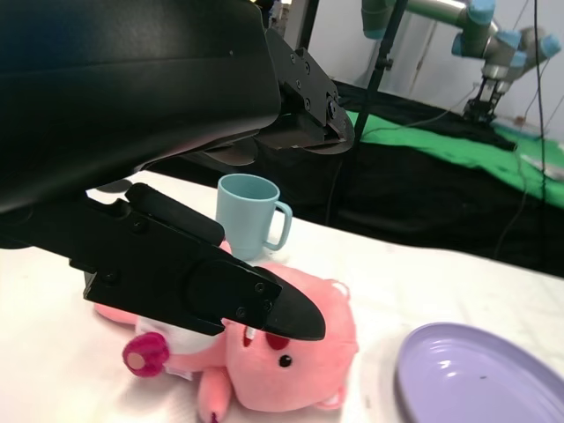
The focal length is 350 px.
Which is more close to camera, point x=493, y=218 or the plate @ x=476, y=380?
[A] point x=493, y=218 [B] the plate @ x=476, y=380
Answer: B
Is it point x=443, y=137 or point x=345, y=352 that's closer to the camera?
[A] point x=443, y=137 [B] point x=345, y=352
Answer: B
Along the viewing direction, how far away is the doll @ x=282, y=353?
[A] 141 mm [B] 457 mm [C] 254 mm [D] 79 mm
Answer: C
Camera distance of point x=164, y=397?
[A] 283 mm [B] 151 mm
Answer: A
closest to cam between point x=277, y=385 and point x=477, y=204?
[A] point x=277, y=385 [B] point x=477, y=204
Answer: A
Tell me the distance between the camera and point x=417, y=345.
[A] 381 mm [B] 212 mm
Answer: A
